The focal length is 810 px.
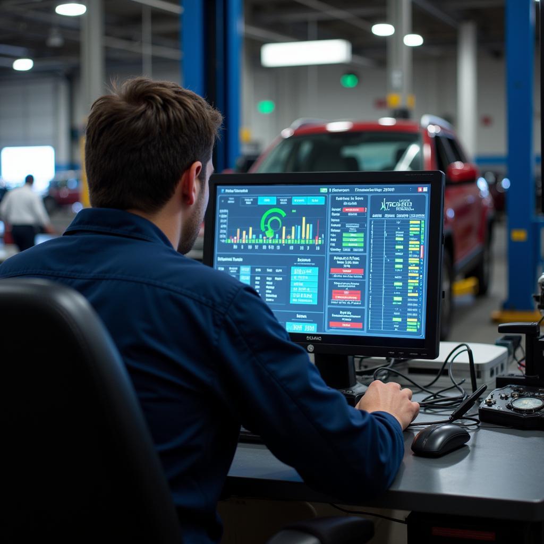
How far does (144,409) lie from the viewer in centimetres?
126

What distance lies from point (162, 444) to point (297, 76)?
26513 millimetres

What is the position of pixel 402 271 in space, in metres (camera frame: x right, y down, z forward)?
(0.32, 0.00, 1.94)

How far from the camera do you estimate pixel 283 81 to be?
26562mm

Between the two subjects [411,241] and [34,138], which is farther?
[34,138]

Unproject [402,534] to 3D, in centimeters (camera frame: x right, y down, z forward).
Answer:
(43, 87, 268)

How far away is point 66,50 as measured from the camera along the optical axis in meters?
25.3

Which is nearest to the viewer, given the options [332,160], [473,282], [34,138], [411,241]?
[411,241]

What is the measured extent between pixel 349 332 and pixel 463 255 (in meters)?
5.47

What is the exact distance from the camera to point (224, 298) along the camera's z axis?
1.27 meters

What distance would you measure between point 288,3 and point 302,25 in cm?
256

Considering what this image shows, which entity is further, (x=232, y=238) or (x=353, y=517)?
(x=232, y=238)

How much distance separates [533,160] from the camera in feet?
25.5

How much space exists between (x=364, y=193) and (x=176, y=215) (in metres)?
0.67

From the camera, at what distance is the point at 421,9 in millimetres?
19516

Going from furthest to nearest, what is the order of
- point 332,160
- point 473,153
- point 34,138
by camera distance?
point 34,138, point 473,153, point 332,160

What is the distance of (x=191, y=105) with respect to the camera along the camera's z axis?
1.43m

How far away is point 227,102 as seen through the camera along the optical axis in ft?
24.3

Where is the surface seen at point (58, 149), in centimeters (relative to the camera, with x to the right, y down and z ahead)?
(-786, -450, 2970)

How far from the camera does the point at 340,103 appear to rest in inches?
1054

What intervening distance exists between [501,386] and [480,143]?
24.9 m

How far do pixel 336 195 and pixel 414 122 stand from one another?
16.0ft

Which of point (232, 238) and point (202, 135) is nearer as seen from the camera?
point (202, 135)
